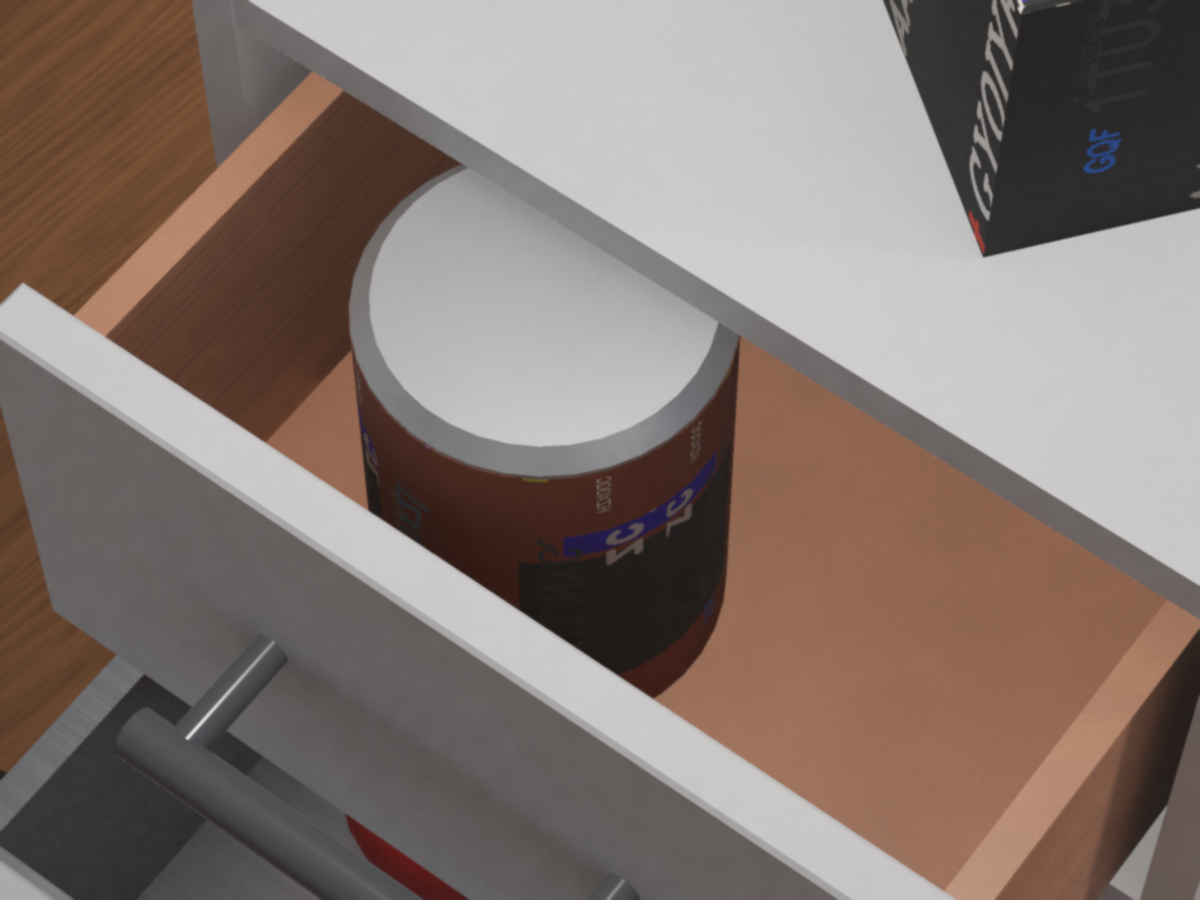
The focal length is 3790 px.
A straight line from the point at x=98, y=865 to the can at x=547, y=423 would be 23cm long.
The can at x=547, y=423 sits 70cm from the camera.
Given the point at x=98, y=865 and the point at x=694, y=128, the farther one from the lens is the point at x=98, y=865.
